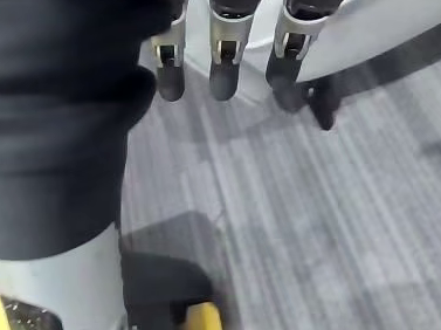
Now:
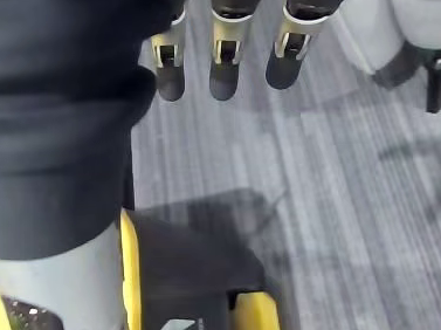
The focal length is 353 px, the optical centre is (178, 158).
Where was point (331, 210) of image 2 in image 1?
[258, 222]
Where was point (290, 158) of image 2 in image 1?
[224, 181]
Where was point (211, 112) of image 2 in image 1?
[161, 146]
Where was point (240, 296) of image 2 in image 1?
[190, 307]
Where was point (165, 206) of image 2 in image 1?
[128, 233]
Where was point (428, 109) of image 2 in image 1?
[322, 127]
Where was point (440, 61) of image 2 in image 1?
[311, 90]
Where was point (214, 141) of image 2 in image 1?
[165, 173]
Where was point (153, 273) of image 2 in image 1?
hidden
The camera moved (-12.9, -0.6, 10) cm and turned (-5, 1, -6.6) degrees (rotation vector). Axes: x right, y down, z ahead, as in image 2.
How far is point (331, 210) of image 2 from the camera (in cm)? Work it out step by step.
In image 1: (258, 222)
Lens distortion: small
Corrected for the turn = (258, 222) rotated by (5, -1, 6.6) degrees = (245, 199)
Shift in x = 245 − 331 = -86 px
Pixels from centre = 245 − 178 = 67 px
Depth = (focal length × move right − pixels from centre × move ahead) / shift = (353 × (-12.9) − 67 × 10) / (-86) = (-4553.7 − 670) / (-86) = -5223.7 / (-86) = 60.7 cm
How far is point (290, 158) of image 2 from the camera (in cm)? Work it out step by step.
In image 1: (224, 181)
Lens distortion: small
Corrected for the turn = (224, 181) rotated by (5, -1, 6.6) degrees = (216, 155)
Shift in x = 216 − 290 = -74 px
Pixels from centre = 216 − 178 = 38 px
Depth = (focal length × move right − pixels from centre × move ahead) / shift = (353 × (-12.9) − 38 × 10) / (-74) = (-4553.7 − 380) / (-74) = -4933.7 / (-74) = 66.7 cm
